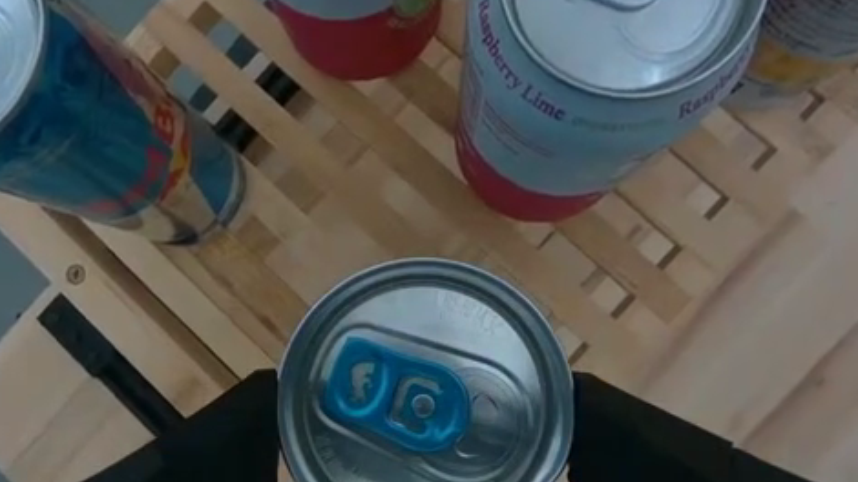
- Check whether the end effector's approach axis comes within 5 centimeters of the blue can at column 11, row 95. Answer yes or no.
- no
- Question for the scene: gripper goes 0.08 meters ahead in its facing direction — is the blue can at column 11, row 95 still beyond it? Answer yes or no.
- no
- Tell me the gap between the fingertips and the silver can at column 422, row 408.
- roughly 6 millimeters
